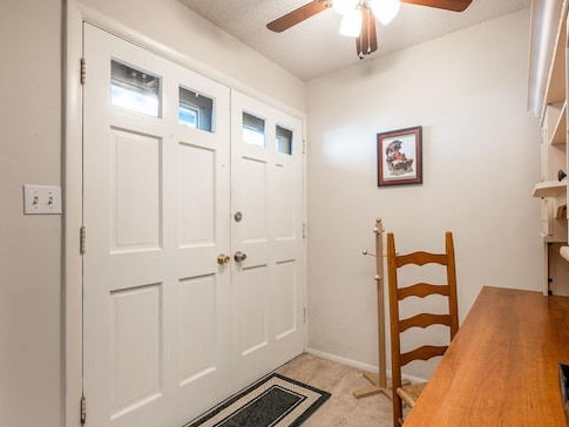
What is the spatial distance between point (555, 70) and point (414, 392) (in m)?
1.42

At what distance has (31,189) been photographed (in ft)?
4.53

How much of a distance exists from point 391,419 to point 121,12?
268 cm

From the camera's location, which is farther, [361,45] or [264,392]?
[264,392]

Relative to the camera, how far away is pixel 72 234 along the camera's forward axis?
4.81 feet

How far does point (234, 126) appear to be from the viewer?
222cm

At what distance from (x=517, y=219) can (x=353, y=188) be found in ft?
3.83

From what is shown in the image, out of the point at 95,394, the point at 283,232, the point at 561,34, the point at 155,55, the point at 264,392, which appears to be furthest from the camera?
the point at 283,232

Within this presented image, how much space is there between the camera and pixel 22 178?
137 centimetres

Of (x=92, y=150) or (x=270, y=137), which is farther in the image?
(x=270, y=137)

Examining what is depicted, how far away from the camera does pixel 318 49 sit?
2401 millimetres

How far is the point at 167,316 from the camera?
70.9 inches

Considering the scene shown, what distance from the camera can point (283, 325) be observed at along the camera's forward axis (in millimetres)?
2569

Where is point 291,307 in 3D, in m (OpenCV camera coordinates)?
(0.07, 0.81, 2.67)

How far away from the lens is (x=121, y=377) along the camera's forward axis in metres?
1.61

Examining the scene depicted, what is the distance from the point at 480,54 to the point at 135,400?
2.90 meters

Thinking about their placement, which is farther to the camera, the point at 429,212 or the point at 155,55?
the point at 429,212

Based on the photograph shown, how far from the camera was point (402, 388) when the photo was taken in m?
1.34

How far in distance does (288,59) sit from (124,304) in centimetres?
209

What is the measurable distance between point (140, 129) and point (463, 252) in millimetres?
2118

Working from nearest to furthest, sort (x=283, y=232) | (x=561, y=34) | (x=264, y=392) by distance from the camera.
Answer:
(x=561, y=34)
(x=264, y=392)
(x=283, y=232)

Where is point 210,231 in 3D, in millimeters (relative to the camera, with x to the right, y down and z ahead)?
(-463, 121, 2059)

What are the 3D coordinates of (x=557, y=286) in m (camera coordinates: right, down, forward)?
(1.54, 0.41, 1.63)
